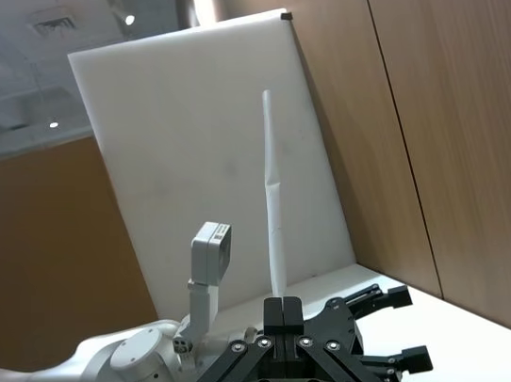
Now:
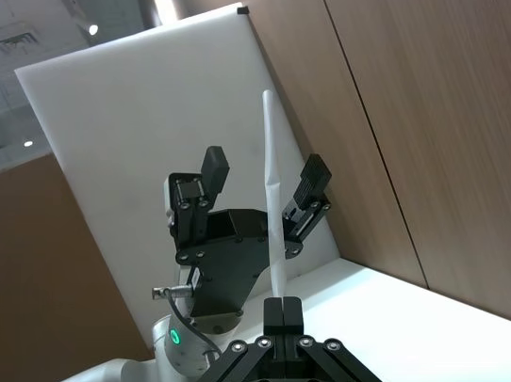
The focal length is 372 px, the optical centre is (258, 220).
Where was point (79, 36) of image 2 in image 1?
[115, 24]
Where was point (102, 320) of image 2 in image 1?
[123, 299]
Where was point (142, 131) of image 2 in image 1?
[180, 123]
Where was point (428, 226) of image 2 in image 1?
[450, 238]
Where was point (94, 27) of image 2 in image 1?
[131, 18]
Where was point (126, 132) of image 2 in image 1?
[165, 122]
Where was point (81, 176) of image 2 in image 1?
[118, 160]
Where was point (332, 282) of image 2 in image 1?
[347, 285]
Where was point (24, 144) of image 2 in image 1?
[50, 125]
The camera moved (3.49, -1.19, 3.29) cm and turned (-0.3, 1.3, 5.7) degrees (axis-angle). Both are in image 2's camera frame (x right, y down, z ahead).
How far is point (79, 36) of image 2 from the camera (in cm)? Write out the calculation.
In image 1: (115, 24)
Lens distortion: small
With the camera's turn undone = (115, 24) rotated by (0.3, -1.3, -5.7) degrees = (86, 35)
Shift in x = 86 - 79 = 7 px, too small to triangulate
Depth by eye ≈ 286.8 cm
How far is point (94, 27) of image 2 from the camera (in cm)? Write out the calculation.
In image 1: (131, 18)
Lens distortion: small
With the camera's turn undone = (131, 18) rotated by (0.3, -1.3, -5.7) degrees = (101, 28)
Shift in x = 101 - 94 = 7 px, too small to triangulate
Depth by eye ≈ 286.3 cm
